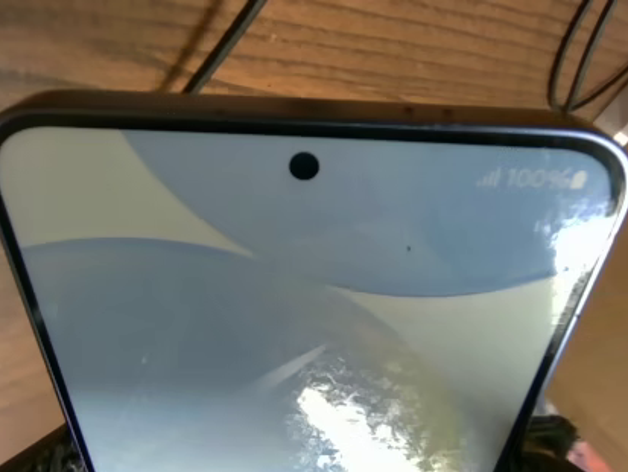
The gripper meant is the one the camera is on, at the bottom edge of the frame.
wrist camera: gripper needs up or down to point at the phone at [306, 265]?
Should be up.
